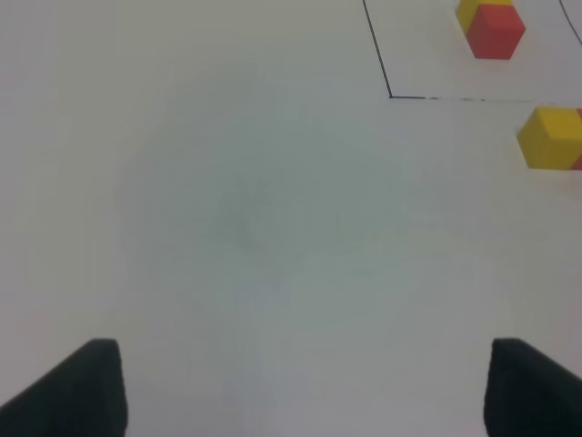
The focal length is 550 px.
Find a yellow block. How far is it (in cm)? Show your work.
Position in the image: (550, 137)
Edges: (549, 107), (549, 168)
Size in pixels = 168 - 107 = 61 px
Actual size: about 5.4 cm
Depth = focal length * actual size / size in pixels = 550 * 5.4 / 61 = 48.7 cm
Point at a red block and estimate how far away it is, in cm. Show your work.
Position in the image: (497, 27)
Edges: (468, 30), (523, 33)
Size in pixels = sqrt((523 - 468)^2 + (33 - 30)^2) = 55 px
Actual size: about 5.7 cm
Depth = focal length * actual size / size in pixels = 550 * 5.7 / 55 = 57.0 cm
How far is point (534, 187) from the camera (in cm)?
49.1
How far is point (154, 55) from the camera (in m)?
0.534
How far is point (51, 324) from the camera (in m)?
0.359
